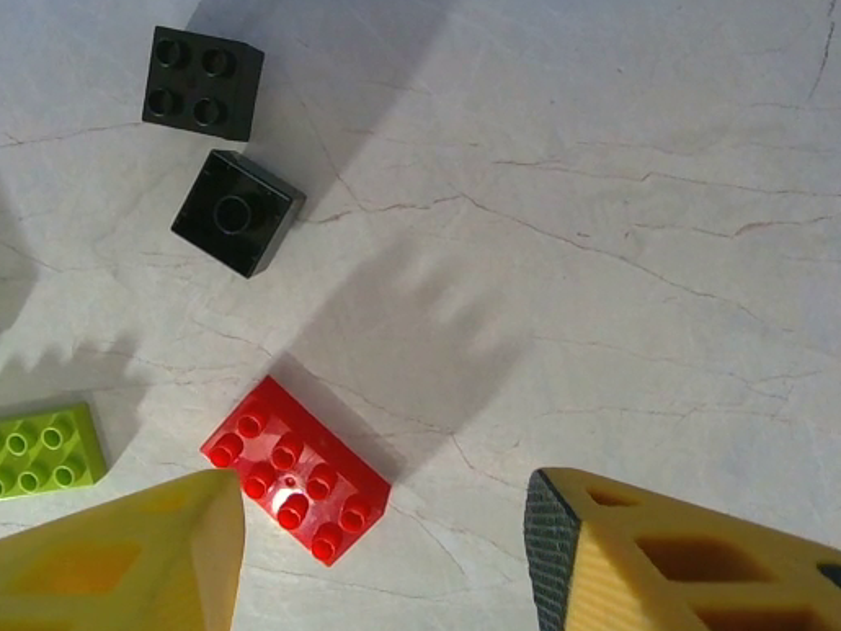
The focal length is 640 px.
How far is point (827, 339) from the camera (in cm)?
21.0
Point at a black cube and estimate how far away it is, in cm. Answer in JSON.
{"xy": [240, 210], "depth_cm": 21.2}
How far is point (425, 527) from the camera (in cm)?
24.2
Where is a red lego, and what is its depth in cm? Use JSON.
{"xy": [298, 471], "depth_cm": 22.5}
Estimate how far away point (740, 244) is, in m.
0.210
